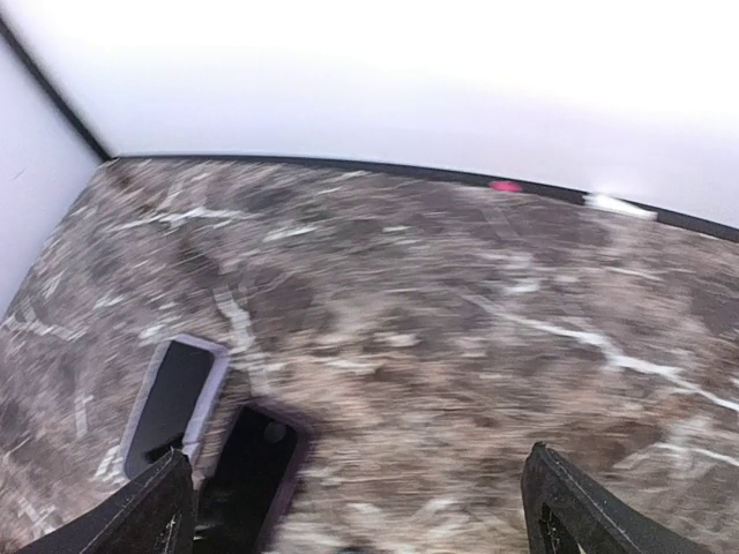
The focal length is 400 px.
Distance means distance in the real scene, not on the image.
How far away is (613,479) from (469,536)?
0.351 feet

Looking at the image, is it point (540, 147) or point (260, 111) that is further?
point (260, 111)

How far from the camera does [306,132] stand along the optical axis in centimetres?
43.8

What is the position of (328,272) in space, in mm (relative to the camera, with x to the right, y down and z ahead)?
(-27, -5, 358)

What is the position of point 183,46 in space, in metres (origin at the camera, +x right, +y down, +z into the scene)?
(-0.203, -0.268, 0.373)

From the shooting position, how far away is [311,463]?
271 mm

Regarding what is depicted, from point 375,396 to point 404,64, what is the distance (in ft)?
0.921

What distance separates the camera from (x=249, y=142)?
492mm

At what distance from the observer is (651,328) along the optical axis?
252 millimetres

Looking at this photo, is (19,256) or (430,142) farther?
(19,256)

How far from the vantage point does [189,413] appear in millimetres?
303

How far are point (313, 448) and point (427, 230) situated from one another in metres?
0.210

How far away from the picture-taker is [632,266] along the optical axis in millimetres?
283

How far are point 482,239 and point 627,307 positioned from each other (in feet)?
0.457

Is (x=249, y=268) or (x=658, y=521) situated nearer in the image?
(x=658, y=521)

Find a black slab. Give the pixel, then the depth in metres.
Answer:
[249, 468], 0.269 metres

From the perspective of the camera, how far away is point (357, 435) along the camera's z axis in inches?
10.81

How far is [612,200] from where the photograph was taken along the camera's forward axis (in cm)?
32.8
